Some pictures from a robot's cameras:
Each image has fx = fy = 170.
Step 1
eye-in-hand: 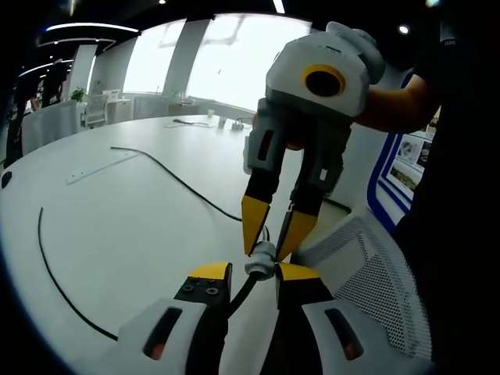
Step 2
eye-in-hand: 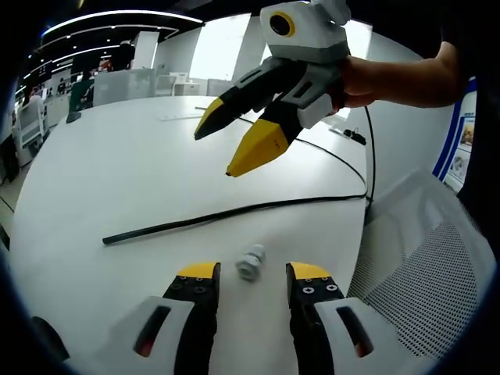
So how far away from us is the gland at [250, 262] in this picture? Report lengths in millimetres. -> 131 millimetres or so.
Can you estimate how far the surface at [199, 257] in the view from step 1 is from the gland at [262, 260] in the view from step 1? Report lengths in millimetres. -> Somewhere around 179 millimetres.
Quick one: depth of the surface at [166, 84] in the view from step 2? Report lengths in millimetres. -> Around 2638 millimetres.
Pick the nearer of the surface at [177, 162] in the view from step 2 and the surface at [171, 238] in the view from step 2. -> Pretty sure it's the surface at [171, 238] in the view from step 2.
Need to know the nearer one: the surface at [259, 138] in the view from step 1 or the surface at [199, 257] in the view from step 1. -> Closer: the surface at [259, 138] in the view from step 1
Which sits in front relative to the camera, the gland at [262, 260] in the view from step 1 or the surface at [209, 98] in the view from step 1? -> the gland at [262, 260] in the view from step 1
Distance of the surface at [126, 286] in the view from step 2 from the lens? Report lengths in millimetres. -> It's about 93 millimetres away.
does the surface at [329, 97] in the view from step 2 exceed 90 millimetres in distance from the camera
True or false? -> true
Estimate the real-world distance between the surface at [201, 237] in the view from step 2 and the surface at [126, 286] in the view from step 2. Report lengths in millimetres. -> It's about 95 millimetres.
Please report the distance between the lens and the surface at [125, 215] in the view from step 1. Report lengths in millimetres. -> Maybe 264 millimetres.
